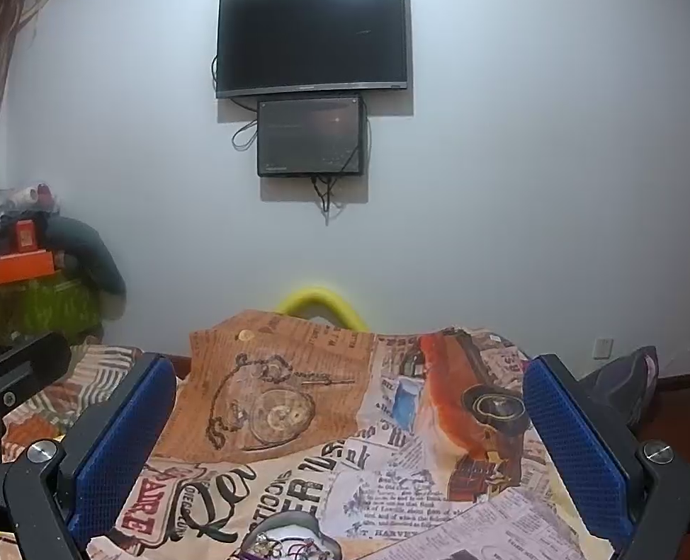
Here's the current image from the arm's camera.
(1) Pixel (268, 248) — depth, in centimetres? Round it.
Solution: About 170 centimetres.
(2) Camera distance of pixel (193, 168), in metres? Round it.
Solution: About 1.67 metres.
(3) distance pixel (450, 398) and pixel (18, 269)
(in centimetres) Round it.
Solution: About 157 centimetres.
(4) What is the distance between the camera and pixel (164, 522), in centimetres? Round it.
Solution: About 45 centimetres.
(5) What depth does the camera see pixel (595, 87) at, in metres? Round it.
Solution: About 1.39 metres.
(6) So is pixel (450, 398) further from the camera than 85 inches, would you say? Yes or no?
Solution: No.
